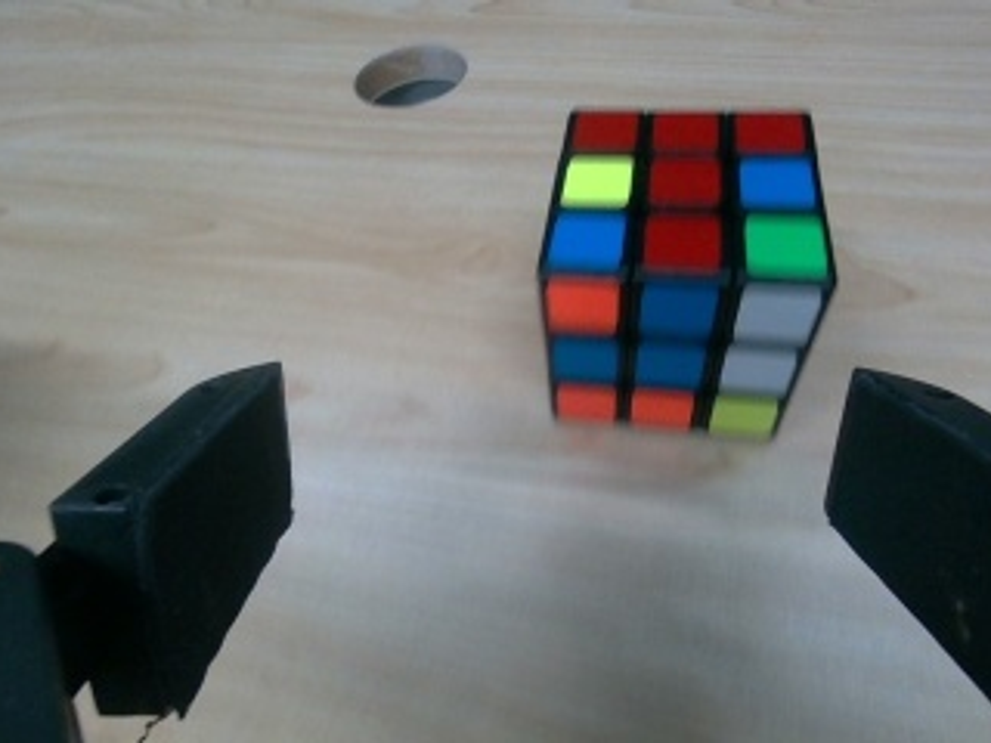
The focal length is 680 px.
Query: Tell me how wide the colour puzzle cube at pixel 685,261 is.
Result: Somewhere near 5.5 centimeters.
